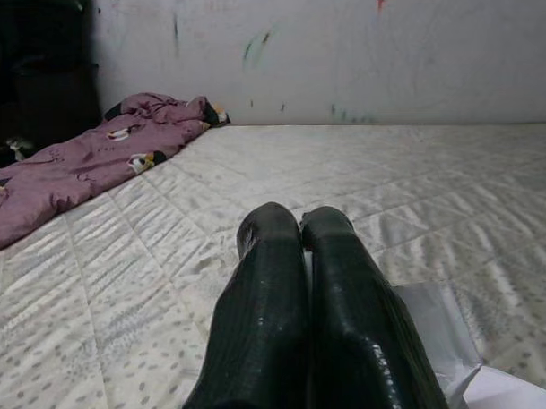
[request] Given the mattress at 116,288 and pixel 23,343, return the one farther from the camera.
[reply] the mattress at 116,288
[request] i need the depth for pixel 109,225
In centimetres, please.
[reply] around 66.9 centimetres
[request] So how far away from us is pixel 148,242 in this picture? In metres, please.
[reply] around 0.598 metres
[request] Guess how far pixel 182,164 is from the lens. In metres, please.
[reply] around 1.005 metres
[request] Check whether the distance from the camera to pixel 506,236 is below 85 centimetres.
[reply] yes
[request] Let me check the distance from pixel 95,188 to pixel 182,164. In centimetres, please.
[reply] around 24.6 centimetres
